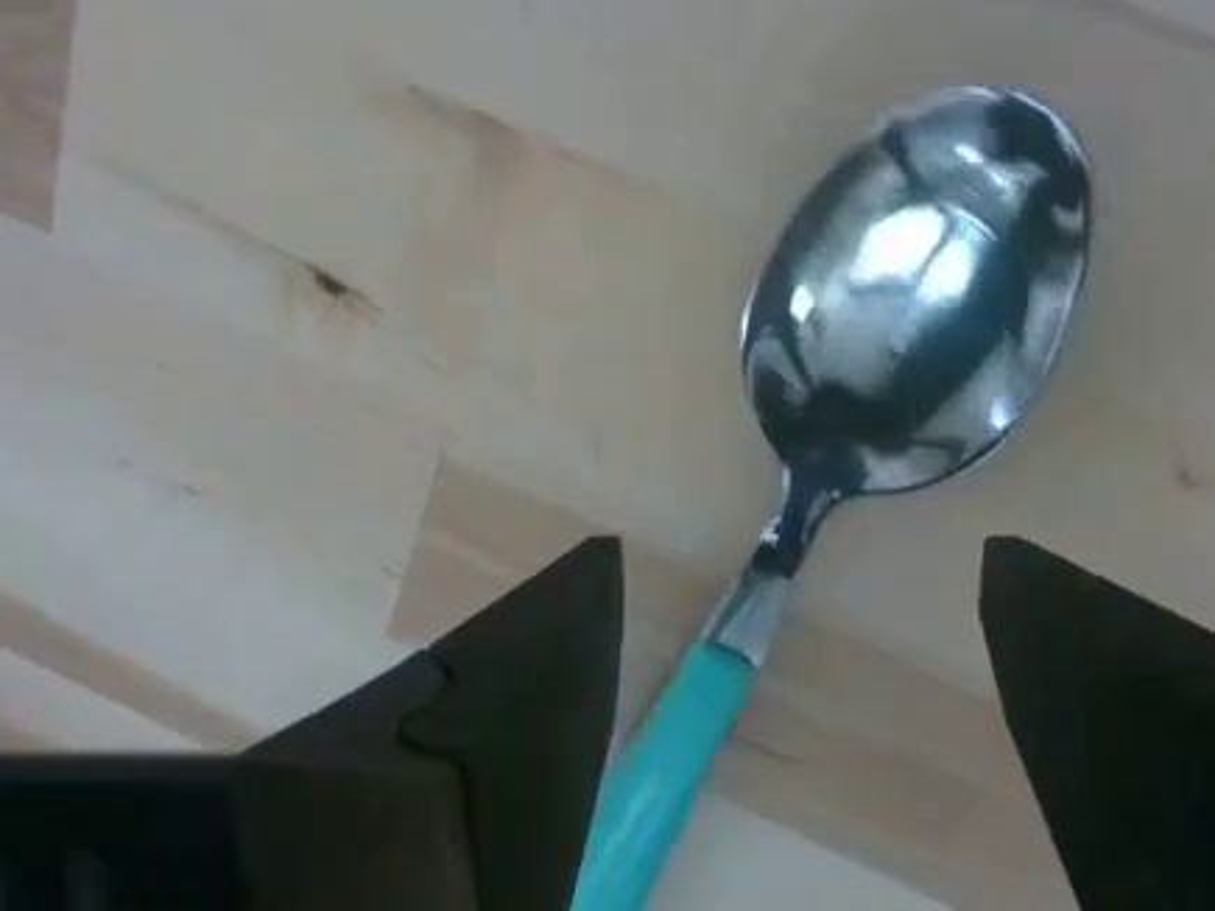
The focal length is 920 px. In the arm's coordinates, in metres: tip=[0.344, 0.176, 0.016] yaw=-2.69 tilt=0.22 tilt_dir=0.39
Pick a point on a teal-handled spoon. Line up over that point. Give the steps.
Teal-handled spoon: at (861, 409)
Going straight down, the gripper lands at: (826, 503)
Gap right in the picture ≈ 0.004 m
Gap up in the picture ≈ 0.016 m
Picture right, in the arm's axes = (cos(yaw), sin(yaw)) = (cos(-2.69), sin(-2.69)) = (-0.900, -0.436)
Picture up, in the arm's axes = (-sin(yaw), cos(yaw)) = (0.436, -0.900)
Move = gap right × picture right + gap up × picture up = 0.004 × (-0.900, -0.436) + 0.016 × (0.436, -0.900) = (0.003, -0.016) m
Goal = tip + move = (0.344, 0.176) + (0.003, -0.016) = (0.347, 0.160) m
Distance to move = √(0.003² + (-0.016)²) = 0.016 m
Lined up to begin with (within 0.02 m)? 0.016 < 0.02, so yes
